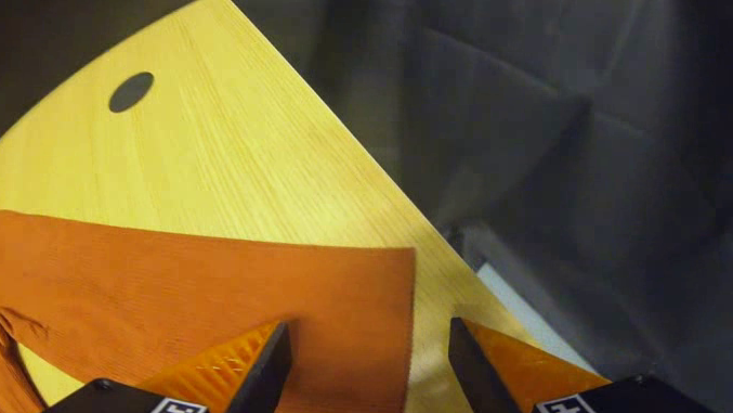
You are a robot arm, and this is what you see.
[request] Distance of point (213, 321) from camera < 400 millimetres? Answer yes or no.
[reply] Yes.
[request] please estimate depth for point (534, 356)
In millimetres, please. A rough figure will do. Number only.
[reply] 104
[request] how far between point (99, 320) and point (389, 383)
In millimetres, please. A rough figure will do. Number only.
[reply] 178
